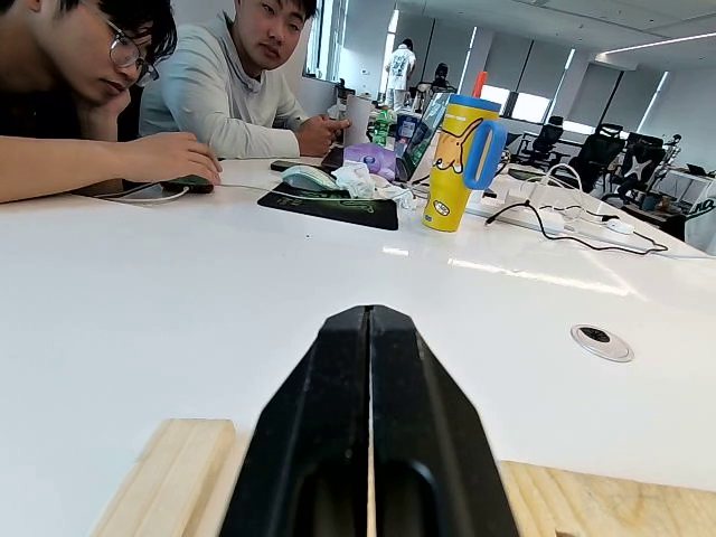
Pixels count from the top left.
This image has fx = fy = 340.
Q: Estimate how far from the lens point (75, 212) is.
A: 40.7cm
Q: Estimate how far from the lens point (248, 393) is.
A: 22.0cm
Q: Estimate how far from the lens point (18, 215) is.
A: 37.4cm
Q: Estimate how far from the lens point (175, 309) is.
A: 28.3cm
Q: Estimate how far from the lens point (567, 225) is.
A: 79.3cm
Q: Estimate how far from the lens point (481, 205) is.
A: 74.4cm
